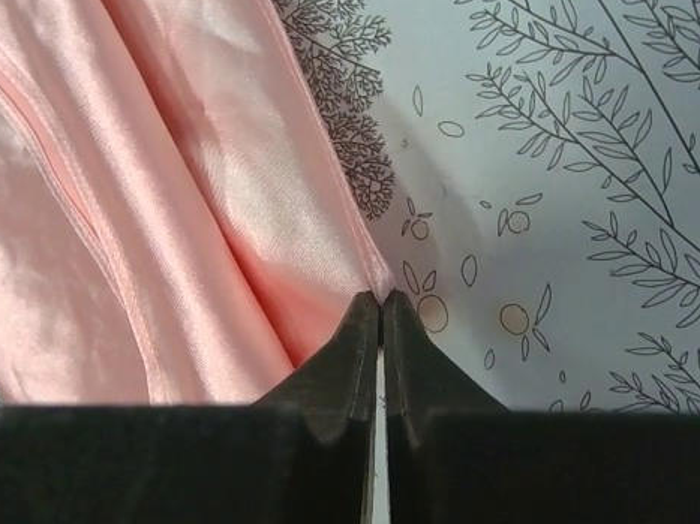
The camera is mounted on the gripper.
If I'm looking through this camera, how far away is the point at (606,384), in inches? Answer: Around 5.8in
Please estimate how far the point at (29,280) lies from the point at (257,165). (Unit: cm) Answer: Around 13.8cm
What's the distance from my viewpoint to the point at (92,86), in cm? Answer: Around 19.9cm
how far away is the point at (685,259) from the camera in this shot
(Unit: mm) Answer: Around 130mm
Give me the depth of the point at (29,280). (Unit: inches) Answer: Around 10.2in
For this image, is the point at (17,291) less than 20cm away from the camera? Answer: No
